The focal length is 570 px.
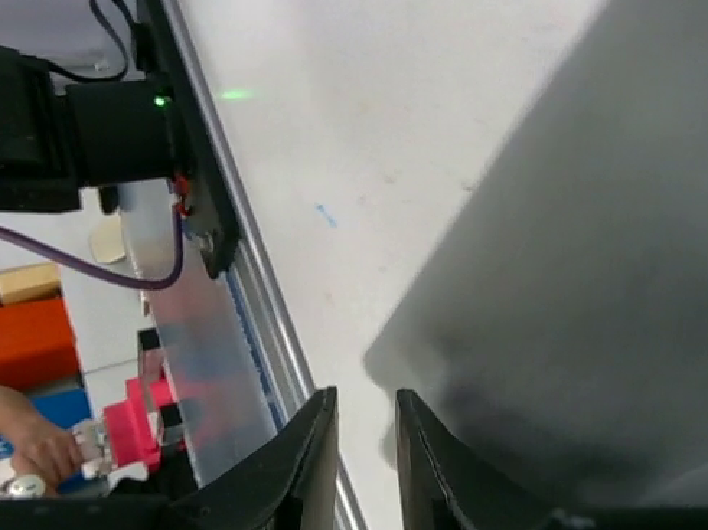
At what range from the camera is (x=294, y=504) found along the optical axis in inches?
2.89

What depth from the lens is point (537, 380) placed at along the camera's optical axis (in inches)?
5.26

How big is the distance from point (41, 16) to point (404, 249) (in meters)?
0.618

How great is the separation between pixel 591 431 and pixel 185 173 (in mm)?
308

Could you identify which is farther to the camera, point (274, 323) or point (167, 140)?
point (167, 140)

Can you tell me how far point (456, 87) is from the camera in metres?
0.139

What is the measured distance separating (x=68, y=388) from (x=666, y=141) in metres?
2.400

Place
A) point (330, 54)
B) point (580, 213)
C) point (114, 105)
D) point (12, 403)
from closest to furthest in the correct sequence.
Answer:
point (580, 213)
point (330, 54)
point (114, 105)
point (12, 403)

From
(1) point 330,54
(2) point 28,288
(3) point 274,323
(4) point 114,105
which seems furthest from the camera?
(2) point 28,288

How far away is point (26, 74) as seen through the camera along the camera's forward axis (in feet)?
1.020

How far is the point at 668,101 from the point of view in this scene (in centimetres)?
9.2

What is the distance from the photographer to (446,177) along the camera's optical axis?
5.89 inches

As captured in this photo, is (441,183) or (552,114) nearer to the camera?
(552,114)

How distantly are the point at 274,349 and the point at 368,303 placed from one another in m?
0.119

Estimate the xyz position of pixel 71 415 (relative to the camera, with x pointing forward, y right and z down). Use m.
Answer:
(1.965, -0.978, 0.522)

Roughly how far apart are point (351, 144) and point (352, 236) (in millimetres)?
33

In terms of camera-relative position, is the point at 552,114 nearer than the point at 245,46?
Yes

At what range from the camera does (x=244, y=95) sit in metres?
0.283

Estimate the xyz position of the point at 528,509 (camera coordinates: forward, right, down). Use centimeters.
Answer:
(7.0, 2.2, 3.1)

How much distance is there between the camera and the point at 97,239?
203.7 cm

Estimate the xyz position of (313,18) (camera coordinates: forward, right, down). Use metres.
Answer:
(0.199, -0.014, -0.086)

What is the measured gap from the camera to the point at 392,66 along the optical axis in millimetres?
161

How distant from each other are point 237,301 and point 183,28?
6.74 inches
